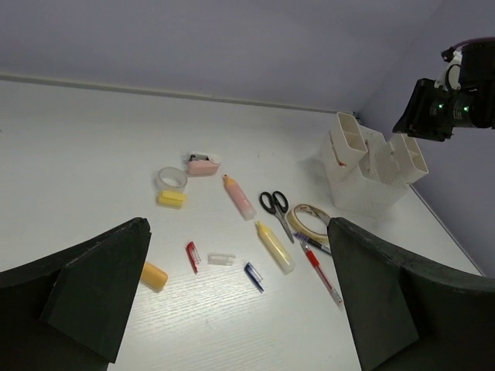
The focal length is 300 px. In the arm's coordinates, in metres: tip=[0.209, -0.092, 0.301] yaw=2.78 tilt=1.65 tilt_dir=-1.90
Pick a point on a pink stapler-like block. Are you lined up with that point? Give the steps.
Pink stapler-like block: at (203, 164)
Where the gripper would land, going straight down: (155, 367)
Gap right in the image ≈ 0.016 m
Gap up in the image ≈ 0.329 m
Image right, in the arm's axes = (cos(yaw), sin(yaw)) = (cos(2.78), sin(2.78)) = (-0.935, 0.354)
Image up, in the arm's axes = (-sin(yaw), cos(yaw)) = (-0.354, -0.935)
Move = gap right * image right + gap up * image up = 0.016 * (-0.935, 0.354) + 0.329 * (-0.354, -0.935) = (-0.131, -0.302) m
Target = tip + move = (0.209, -0.092) + (-0.131, -0.302) = (0.078, -0.394) m
Distance to move = sqrt((-0.131)^2 + (-0.302)^2) = 0.329 m
Lined up (within 0.02 m)? 0.329 >= 0.02, so no
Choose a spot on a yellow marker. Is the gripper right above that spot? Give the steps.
Yellow marker: at (274, 245)
Where the gripper would land, going straight down: (155, 367)
Gap right in the image ≈ 0.157 m
Gap up in the image ≈ 0.196 m
Image right, in the arm's axes = (cos(yaw), sin(yaw)) = (cos(2.78), sin(2.78)) = (-0.935, 0.354)
Image up, in the arm's axes = (-sin(yaw), cos(yaw)) = (-0.354, -0.935)
Move = gap right * image right + gap up * image up = 0.157 * (-0.935, 0.354) + 0.196 * (-0.354, -0.935) = (-0.216, -0.128) m
Target = tip + move = (0.209, -0.092) + (-0.216, -0.128) = (-0.007, -0.220) m
Distance to move = sqrt((-0.216)^2 + (-0.128)^2) = 0.251 m
Lined up (within 0.02 m)? 0.251 >= 0.02, so no
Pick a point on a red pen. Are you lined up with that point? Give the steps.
Red pen: at (312, 258)
Where the gripper would land, going straight down: (155, 367)
Gap right in the image ≈ 0.233 m
Gap up in the image ≈ 0.191 m
Image right, in the arm's axes = (cos(yaw), sin(yaw)) = (cos(2.78), sin(2.78)) = (-0.935, 0.354)
Image up, in the arm's axes = (-sin(yaw), cos(yaw)) = (-0.354, -0.935)
Move = gap right * image right + gap up * image up = 0.233 * (-0.935, 0.354) + 0.191 * (-0.354, -0.935) = (-0.285, -0.096) m
Target = tip + move = (0.209, -0.092) + (-0.285, -0.096) = (-0.076, -0.188) m
Distance to move = sqrt((-0.285)^2 + (-0.096)^2) = 0.301 m
Lined up (within 0.02 m)? 0.301 >= 0.02, so no
